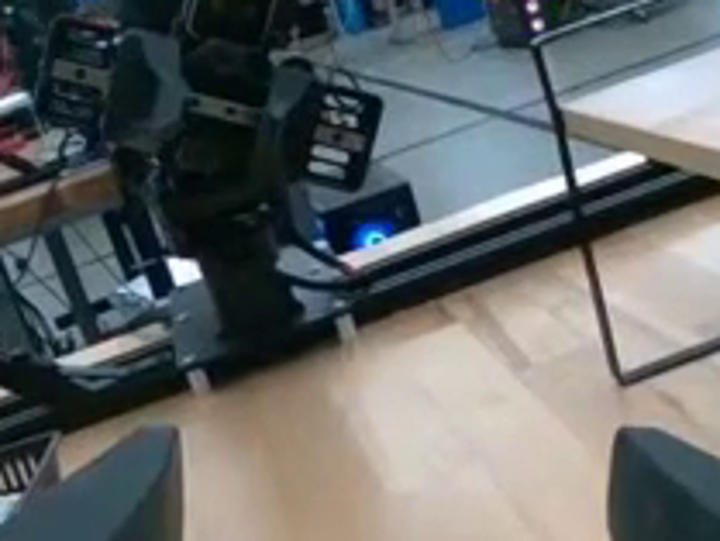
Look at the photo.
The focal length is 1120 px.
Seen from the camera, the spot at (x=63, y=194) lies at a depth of 1992mm.
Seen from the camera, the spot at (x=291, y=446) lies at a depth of 632mm.
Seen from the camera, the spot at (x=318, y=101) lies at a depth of 610mm.
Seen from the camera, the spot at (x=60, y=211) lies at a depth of 1999mm.
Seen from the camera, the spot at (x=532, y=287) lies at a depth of 750mm.
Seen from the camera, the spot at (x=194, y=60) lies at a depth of 589mm.
